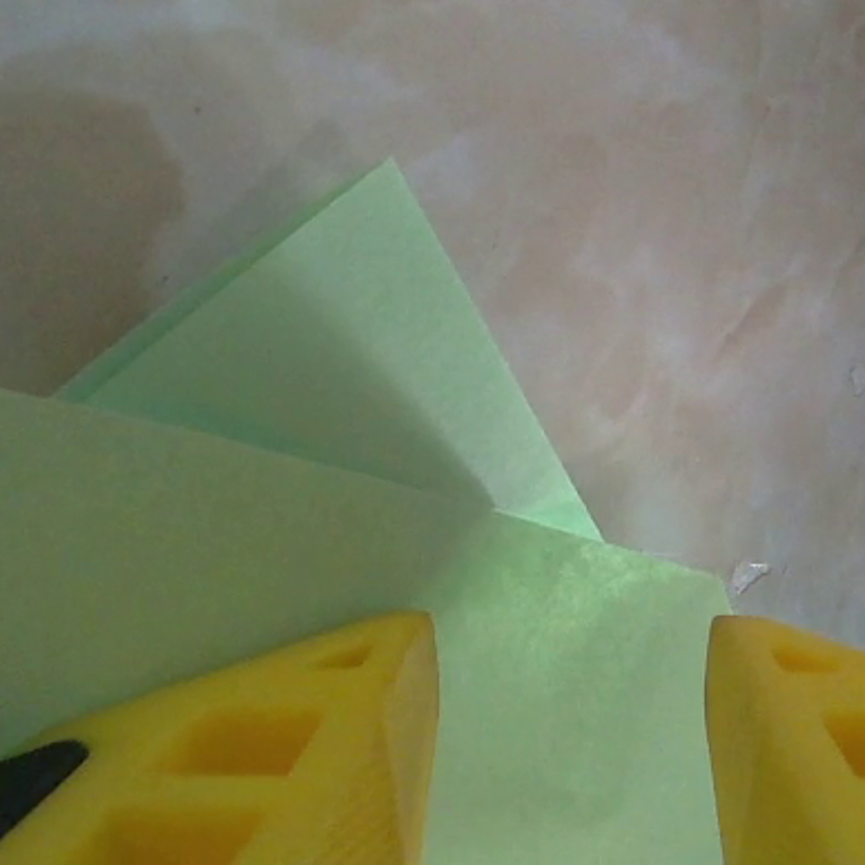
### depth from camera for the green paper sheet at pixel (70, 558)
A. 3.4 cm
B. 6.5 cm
B

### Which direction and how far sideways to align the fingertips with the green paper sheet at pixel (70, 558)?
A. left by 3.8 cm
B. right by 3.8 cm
A

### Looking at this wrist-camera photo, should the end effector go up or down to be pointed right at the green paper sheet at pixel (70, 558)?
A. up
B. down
A

